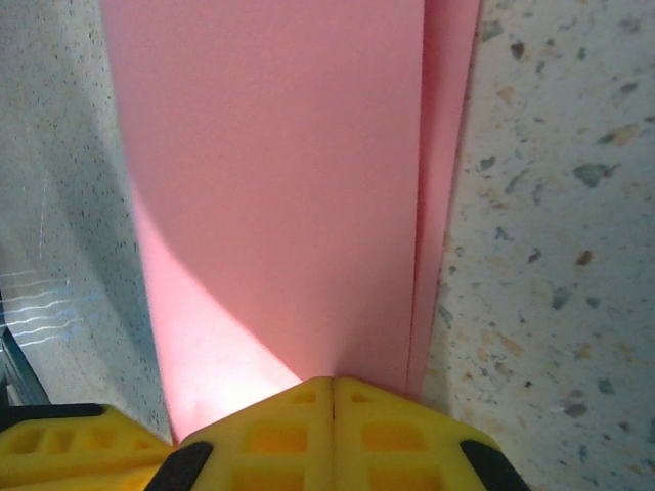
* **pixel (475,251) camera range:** 7 centimeters
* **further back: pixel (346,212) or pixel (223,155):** Pixel (223,155)
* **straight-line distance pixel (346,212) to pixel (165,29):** 9 centimeters
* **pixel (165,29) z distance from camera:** 13 centimeters
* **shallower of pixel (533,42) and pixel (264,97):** Pixel (533,42)
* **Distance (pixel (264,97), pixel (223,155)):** 2 centimeters
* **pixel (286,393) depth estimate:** 8 centimeters
